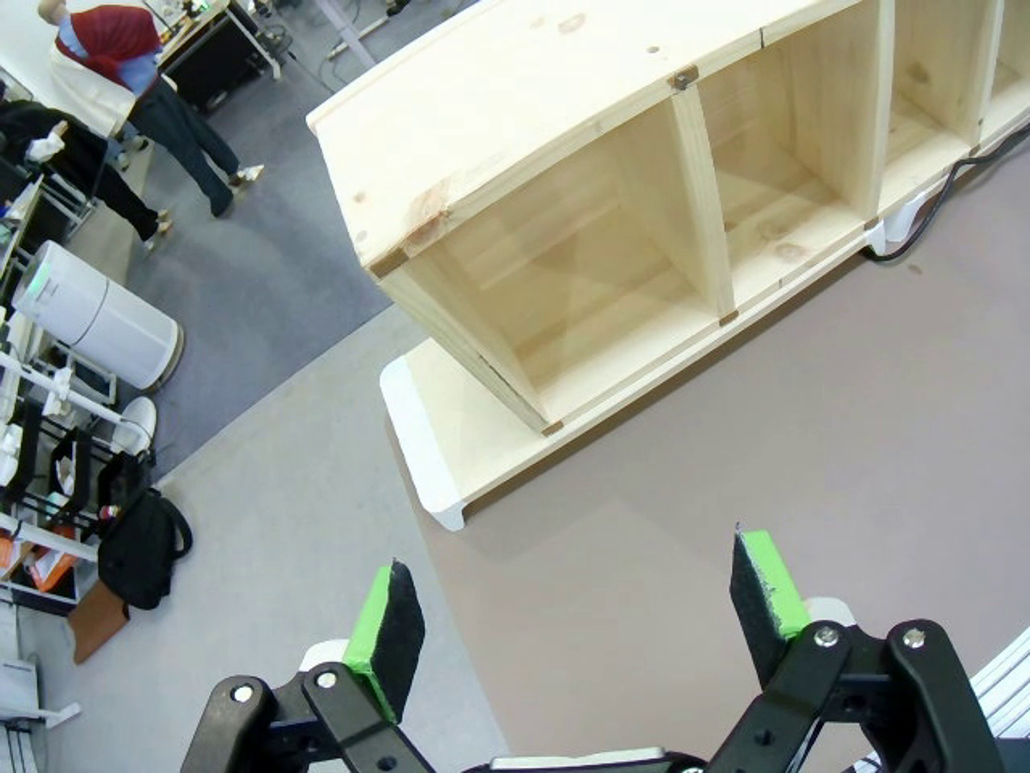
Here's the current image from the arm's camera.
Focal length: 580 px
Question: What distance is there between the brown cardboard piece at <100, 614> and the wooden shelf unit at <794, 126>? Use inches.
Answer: 109.1 inches.

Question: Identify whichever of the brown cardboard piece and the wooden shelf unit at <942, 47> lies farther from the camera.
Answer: The brown cardboard piece.

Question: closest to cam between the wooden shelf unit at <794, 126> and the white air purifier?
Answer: The wooden shelf unit.

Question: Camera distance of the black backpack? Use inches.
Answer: 72.7 inches.

